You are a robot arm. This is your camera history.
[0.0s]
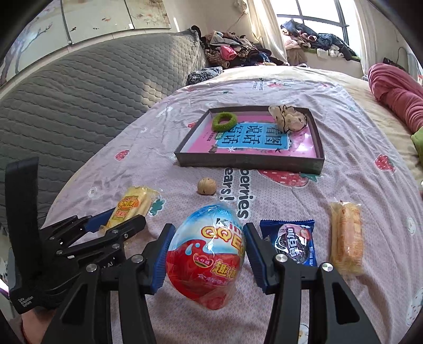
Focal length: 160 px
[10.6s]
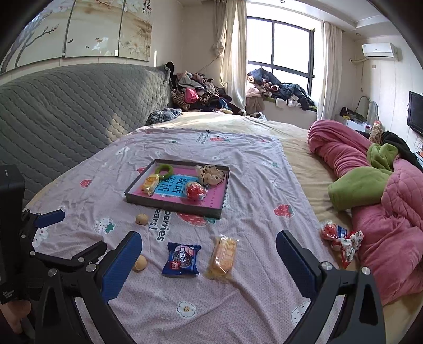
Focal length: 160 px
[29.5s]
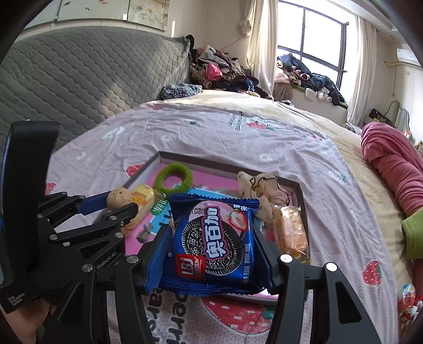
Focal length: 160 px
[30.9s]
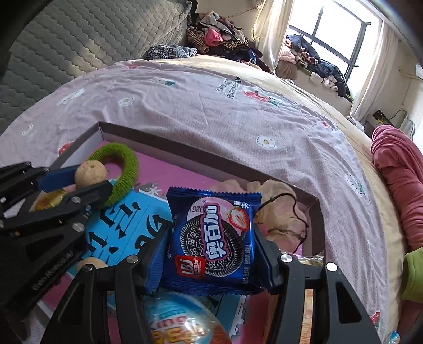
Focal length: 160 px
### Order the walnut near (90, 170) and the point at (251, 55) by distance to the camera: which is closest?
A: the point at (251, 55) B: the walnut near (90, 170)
B: the walnut near (90, 170)

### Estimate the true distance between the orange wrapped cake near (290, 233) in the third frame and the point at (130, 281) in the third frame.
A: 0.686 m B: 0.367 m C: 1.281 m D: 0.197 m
D: 0.197 m

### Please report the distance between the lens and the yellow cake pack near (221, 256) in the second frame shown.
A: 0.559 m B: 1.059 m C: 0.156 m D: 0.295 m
D: 0.295 m

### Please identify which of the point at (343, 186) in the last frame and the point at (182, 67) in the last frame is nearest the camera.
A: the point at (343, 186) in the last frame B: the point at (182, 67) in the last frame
A: the point at (343, 186) in the last frame

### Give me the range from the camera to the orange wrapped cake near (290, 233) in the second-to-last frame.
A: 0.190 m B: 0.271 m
A: 0.190 m

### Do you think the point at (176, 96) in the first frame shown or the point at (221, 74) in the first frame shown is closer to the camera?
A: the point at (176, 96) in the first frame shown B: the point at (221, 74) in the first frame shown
A: the point at (176, 96) in the first frame shown

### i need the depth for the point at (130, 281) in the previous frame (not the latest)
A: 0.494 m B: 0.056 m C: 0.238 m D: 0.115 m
B: 0.056 m

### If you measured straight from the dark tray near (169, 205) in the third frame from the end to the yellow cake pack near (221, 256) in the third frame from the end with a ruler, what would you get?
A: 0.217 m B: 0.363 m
A: 0.217 m

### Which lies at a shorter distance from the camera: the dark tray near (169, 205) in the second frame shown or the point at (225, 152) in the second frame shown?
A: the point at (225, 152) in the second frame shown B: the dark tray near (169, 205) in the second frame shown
B: the dark tray near (169, 205) in the second frame shown

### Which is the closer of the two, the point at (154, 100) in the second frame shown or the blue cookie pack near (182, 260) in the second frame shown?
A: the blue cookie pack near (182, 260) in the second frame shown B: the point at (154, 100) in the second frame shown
A: the blue cookie pack near (182, 260) in the second frame shown

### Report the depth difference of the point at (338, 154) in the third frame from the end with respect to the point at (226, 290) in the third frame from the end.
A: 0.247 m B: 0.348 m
B: 0.348 m

